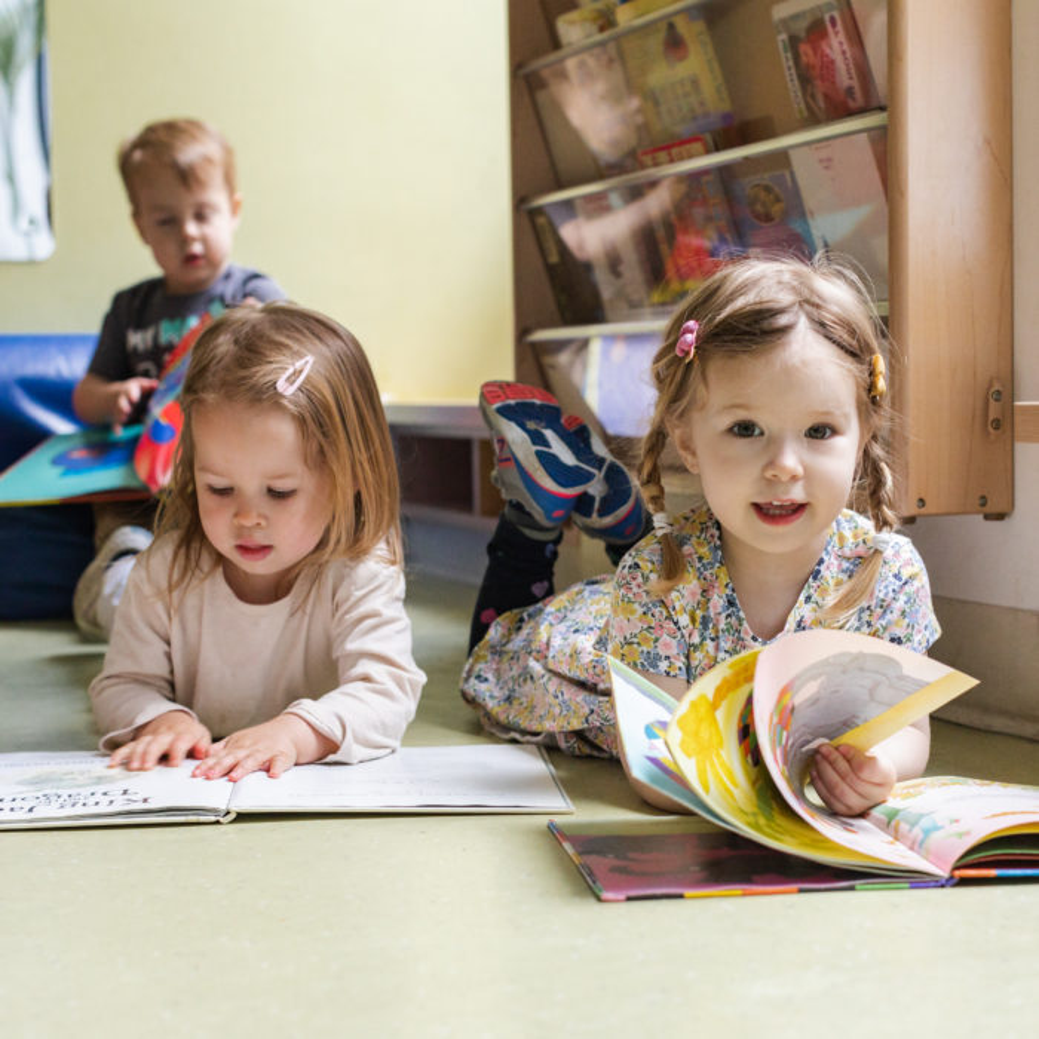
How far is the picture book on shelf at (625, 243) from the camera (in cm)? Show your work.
Opposite edges: (615, 189), (615, 319)
Physical span ~ 22.2 cm
Span in the image = 319 - 189 = 130 px
Focal length ~ 1330 px
Distance from the camera = focal length * physical span / span in the image = 1330 * 22.2 / 130 = 227.1 cm
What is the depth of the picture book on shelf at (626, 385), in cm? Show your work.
Opposite edges: (622, 335), (623, 438)
Physical span ~ 17.4 cm
Span in the image = sqrt((623 - 622)**2 + (438 - 335)**2) = 103 px
Distance from the camera = focal length * physical span / span in the image = 1330 * 17.4 / 103 = 224.7 cm
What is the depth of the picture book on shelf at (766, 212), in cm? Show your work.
Opposite edges: (772, 155), (805, 258)
Physical span ~ 15.0 cm
Span in the image = sqrt((805 - 772)**2 + (258 - 155)**2) = 108 px
Distance from the camera = focal length * physical span / span in the image = 1330 * 15.0 / 108 = 184.7 cm
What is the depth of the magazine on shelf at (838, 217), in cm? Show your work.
Opposite edges: (866, 133), (878, 301)
Physical span ~ 20.9 cm
Span in the image = sqrt((878 - 866)**2 + (301 - 133)**2) = 168 px
Distance from the camera = focal length * physical span / span in the image = 1330 * 20.9 / 168 = 165.5 cm
